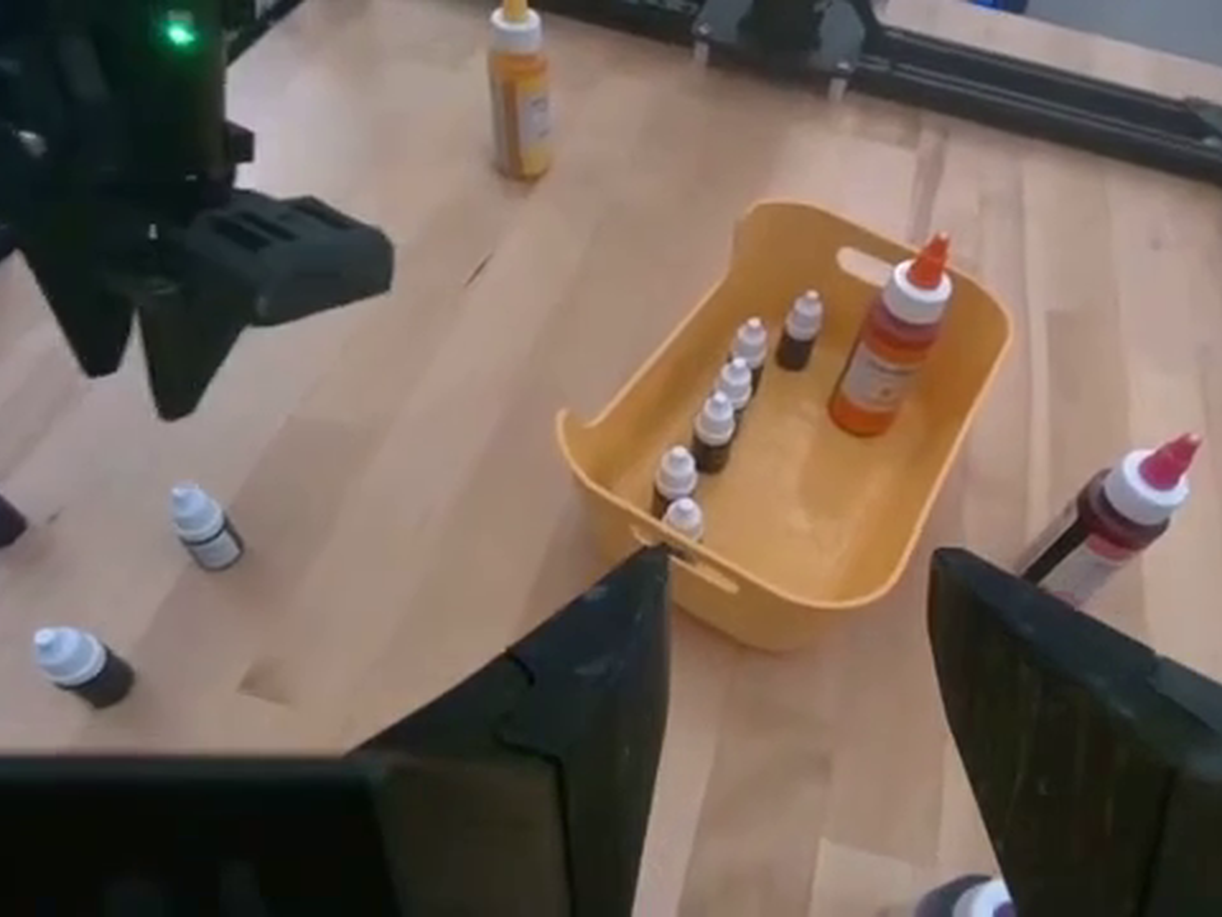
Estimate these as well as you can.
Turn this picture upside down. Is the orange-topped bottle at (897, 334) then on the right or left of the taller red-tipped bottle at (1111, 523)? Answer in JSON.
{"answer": "right"}
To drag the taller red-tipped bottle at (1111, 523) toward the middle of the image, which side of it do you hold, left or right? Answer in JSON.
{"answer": "left"}
